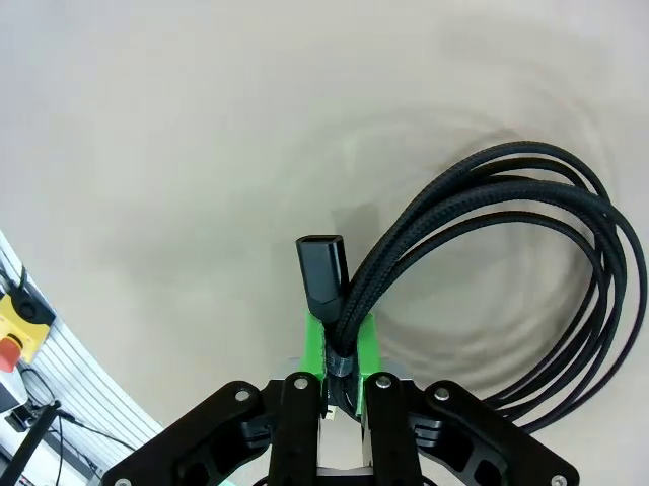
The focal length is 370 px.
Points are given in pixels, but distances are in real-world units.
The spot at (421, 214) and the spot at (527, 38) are 9.2 cm apart.
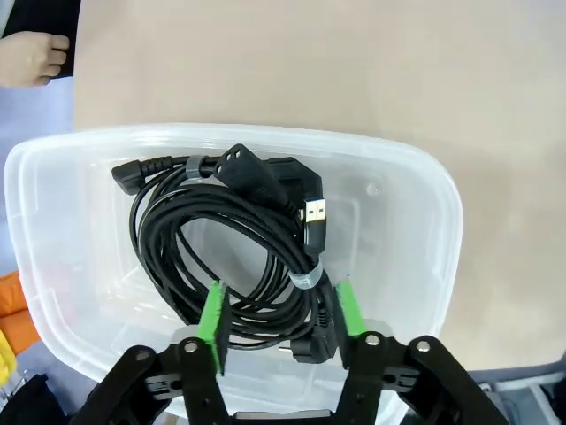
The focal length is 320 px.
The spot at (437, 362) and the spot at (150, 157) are 26.9 cm apart.
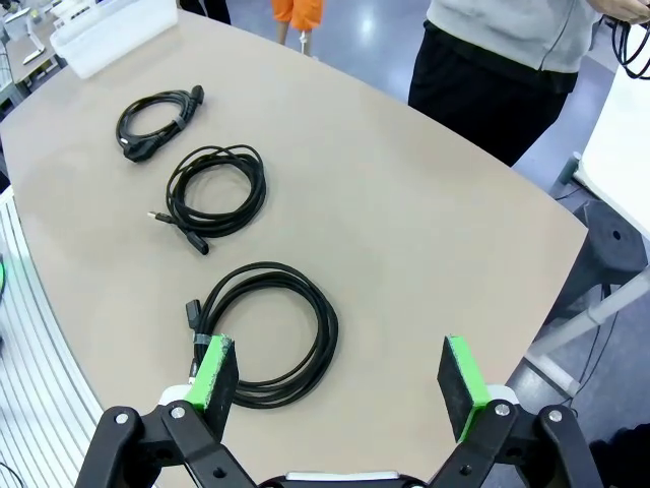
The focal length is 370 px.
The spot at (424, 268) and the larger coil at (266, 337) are 19.2 cm apart.
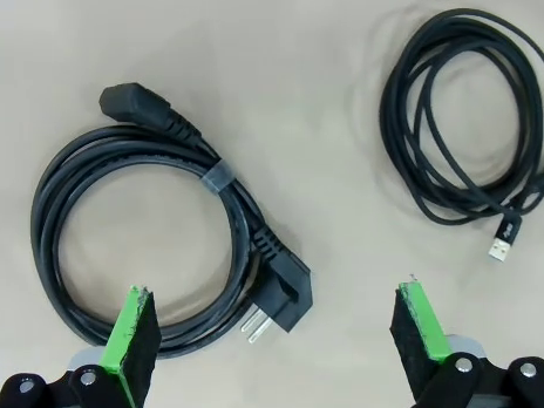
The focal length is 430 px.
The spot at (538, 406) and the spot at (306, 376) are 23.0 cm apart.
